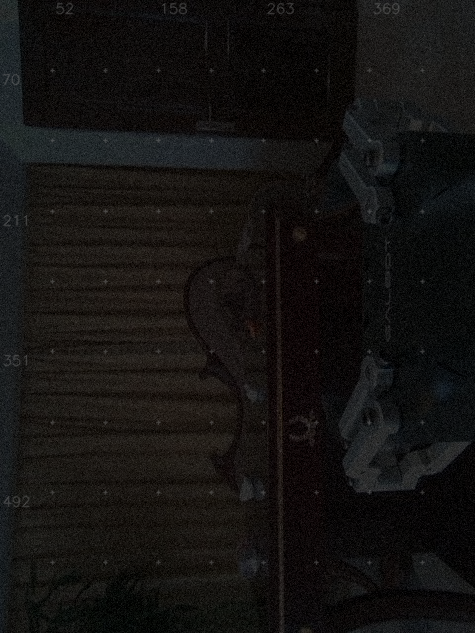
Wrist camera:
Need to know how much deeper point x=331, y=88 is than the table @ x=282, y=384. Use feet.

About 4.6 feet

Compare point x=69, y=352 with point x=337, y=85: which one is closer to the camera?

Point x=337, y=85

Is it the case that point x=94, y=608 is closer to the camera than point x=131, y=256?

Yep

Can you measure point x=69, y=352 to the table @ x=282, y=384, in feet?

About 8.2 feet

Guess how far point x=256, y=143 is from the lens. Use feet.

About 8.4 feet

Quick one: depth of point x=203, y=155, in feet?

About 9.0 feet

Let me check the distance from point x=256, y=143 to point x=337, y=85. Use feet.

About 2.0 feet

